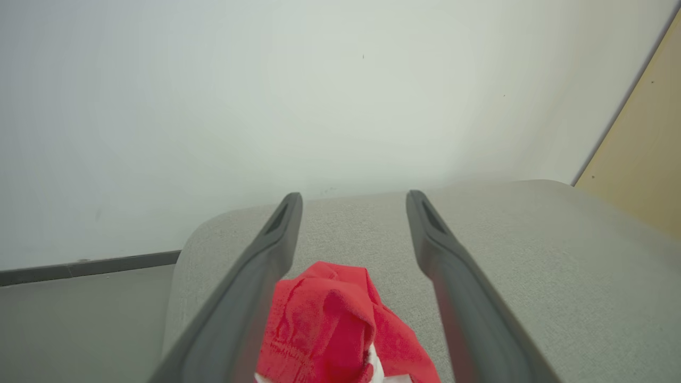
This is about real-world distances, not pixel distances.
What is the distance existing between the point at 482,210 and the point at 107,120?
2.612ft

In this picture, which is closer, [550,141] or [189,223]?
[189,223]

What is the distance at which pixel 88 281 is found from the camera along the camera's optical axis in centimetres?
70.5

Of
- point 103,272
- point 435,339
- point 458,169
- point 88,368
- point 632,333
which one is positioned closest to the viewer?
point 435,339

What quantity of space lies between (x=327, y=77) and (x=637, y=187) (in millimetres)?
980

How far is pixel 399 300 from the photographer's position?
32.4 cm

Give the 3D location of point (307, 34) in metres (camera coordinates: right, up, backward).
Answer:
(-0.074, 0.377, -0.554)

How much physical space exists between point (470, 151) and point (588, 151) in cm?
64.0

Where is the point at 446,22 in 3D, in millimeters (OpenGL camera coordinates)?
(254, 459, -628)

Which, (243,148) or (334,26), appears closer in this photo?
(334,26)

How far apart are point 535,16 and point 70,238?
1.345m

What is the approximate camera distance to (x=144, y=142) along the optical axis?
0.573 m

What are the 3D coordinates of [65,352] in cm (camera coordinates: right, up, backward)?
(-62.2, -31.8, -55.2)

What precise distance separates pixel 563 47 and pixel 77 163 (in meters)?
1.330

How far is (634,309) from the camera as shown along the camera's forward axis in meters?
0.365

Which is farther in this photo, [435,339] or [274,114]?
[274,114]

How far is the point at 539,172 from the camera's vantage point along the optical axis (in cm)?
110.5

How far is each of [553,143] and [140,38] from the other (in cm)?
134.7

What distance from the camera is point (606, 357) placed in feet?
0.978

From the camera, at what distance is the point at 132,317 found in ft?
2.127

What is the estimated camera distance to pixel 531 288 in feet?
1.227

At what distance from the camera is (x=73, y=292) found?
669 mm

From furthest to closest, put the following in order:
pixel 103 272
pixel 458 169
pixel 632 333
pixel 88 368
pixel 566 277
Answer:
pixel 458 169 → pixel 103 272 → pixel 88 368 → pixel 566 277 → pixel 632 333
